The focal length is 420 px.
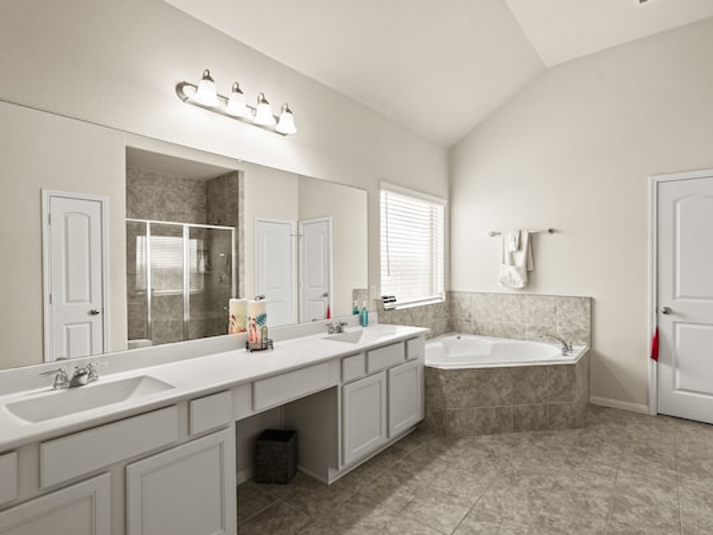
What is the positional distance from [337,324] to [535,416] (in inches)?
65.3

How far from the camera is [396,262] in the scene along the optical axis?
379 cm

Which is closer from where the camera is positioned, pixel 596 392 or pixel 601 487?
pixel 601 487

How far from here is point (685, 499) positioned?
2.13m

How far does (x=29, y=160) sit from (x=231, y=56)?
1194 mm

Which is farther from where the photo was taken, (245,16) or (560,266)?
(560,266)

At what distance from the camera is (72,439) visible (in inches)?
53.7

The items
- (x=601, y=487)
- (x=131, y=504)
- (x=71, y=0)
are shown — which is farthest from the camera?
(x=601, y=487)

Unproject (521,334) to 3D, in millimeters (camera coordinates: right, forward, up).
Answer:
(1620, 3962, -651)

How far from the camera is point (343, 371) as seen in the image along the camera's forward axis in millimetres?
2364

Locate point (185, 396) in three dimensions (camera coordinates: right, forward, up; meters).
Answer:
(-0.64, 1.62, -0.49)

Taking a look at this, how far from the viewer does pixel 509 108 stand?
4.05 metres

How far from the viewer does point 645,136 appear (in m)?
3.31

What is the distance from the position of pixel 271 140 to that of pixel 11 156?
1.28 meters

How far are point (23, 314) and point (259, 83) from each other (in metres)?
1.71

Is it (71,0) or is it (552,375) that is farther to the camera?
(552,375)

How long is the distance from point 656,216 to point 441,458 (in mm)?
2601

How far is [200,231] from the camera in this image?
2.27m

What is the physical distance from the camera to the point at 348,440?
2.41 m

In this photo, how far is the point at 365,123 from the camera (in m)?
3.37

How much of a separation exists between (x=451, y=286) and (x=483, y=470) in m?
2.26

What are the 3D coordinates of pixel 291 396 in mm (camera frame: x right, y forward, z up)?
(-315, 2065, -634)

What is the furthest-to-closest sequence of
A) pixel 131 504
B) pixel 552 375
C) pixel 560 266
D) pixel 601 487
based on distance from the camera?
pixel 560 266 > pixel 552 375 > pixel 601 487 > pixel 131 504
